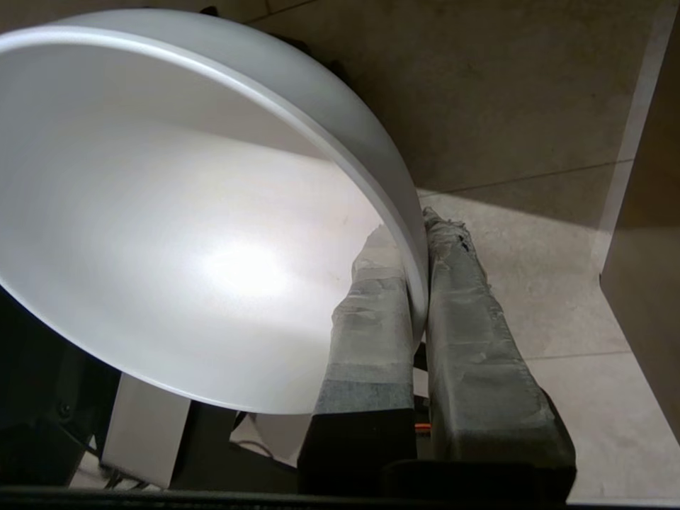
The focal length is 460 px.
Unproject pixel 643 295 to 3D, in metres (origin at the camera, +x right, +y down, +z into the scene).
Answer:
(0.380, 0.050, 0.536)

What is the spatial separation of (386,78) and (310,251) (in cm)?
58.3

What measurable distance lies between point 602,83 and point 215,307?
0.653 m

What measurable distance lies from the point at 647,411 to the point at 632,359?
9.7 cm

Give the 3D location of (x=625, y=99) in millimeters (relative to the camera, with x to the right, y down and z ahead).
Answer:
(408, -222, 613)

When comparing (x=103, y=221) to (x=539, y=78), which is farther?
(x=539, y=78)

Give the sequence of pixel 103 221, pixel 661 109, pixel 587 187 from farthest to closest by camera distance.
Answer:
1. pixel 587 187
2. pixel 661 109
3. pixel 103 221

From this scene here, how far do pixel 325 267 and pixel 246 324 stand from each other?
0.043 meters

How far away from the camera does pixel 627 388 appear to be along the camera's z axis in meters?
0.729

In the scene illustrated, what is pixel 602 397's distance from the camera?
0.747m

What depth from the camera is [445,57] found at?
66.4 centimetres

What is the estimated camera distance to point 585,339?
736 millimetres

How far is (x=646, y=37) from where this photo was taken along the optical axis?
581 mm

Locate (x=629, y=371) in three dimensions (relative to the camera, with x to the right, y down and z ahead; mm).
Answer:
(489, 197, 724)

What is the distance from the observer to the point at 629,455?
0.747 m

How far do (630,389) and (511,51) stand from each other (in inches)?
23.04

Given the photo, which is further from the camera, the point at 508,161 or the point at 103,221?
the point at 508,161

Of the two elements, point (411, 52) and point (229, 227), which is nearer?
point (229, 227)

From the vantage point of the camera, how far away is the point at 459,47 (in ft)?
2.140

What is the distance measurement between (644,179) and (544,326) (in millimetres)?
289

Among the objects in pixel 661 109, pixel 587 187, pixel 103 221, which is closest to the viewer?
pixel 103 221

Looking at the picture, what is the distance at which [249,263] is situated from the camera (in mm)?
196

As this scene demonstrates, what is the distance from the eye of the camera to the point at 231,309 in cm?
19.9
